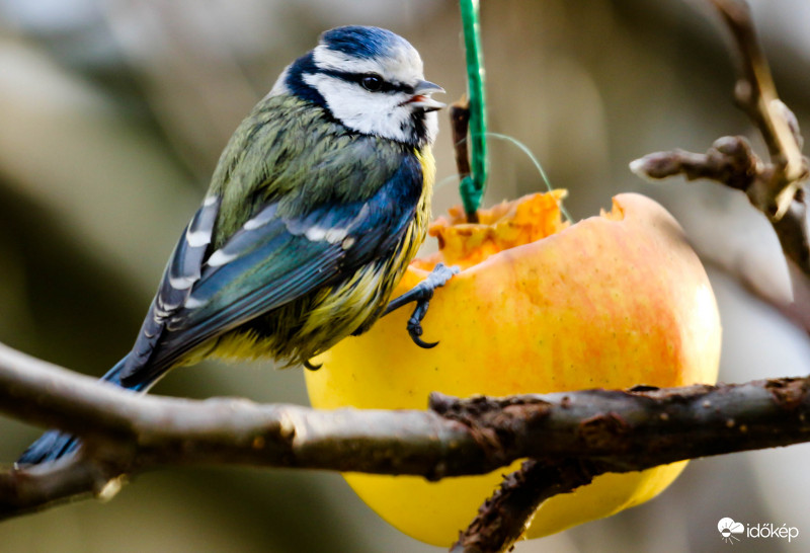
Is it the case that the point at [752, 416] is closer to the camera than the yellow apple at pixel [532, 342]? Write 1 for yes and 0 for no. 1
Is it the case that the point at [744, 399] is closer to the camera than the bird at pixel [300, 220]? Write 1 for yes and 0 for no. 1
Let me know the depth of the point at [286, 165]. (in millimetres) 250 millimetres
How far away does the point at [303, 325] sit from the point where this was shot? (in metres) 0.244 metres
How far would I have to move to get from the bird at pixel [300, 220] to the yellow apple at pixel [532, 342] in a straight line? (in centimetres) 5.0 centimetres
